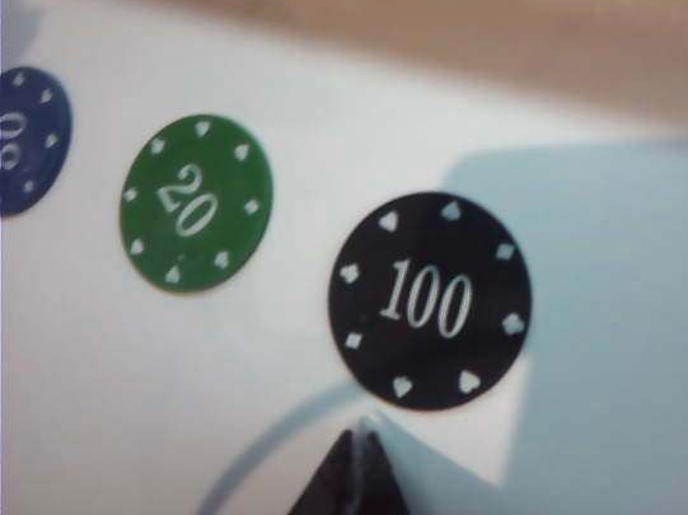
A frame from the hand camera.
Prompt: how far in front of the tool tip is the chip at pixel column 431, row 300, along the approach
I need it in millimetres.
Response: Approx. 20 mm.

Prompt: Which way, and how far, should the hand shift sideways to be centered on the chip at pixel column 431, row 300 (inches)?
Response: About 0.5 in right.

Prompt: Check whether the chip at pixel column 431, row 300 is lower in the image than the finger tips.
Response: No.

